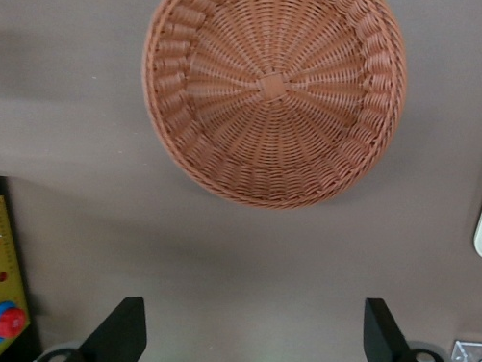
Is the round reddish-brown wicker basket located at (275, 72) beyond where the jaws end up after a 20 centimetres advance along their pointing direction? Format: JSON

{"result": true}

